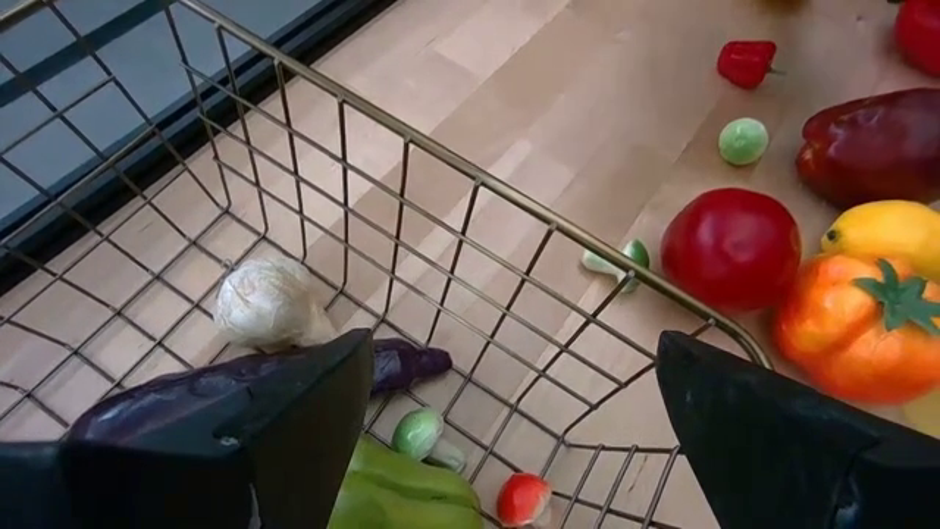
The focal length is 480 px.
Measured from the fingertips, the whitish garlic-like bulb is 5.9 inches away.
The three-part move needed to put the fingertips on the purple eggplant seen at [409, 365] is 1.6 inches to the left, 2.6 inches down and 4.0 inches forward.
The distance between the lens and the green pepper is 7.3 inches.
Seen from the gripper's frame, the fingertips reach the small green ball seen at [742, 140] by moving 6.6 inches to the right, 1.1 inches up and 9.1 inches forward.
